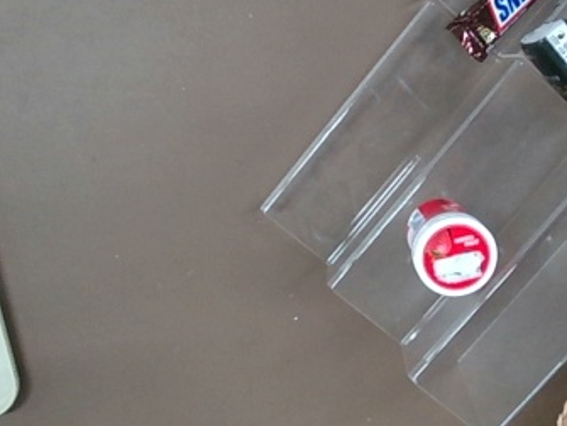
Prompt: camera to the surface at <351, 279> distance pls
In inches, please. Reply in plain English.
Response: The surface at <351, 279> appears at a camera distance of 23.7 in.

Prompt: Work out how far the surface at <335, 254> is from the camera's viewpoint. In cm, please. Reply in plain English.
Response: Along the camera's viewing axis, the surface at <335, 254> is 61.3 cm out.

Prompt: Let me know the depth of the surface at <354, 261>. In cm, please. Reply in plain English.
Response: The camera is separated from the surface at <354, 261> by 60.2 cm.

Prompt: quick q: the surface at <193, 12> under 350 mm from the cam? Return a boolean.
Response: False

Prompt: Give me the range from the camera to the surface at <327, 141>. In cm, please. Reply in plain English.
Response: The surface at <327, 141> is at a depth of 59.7 cm.

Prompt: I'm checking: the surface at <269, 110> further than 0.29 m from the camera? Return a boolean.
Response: True

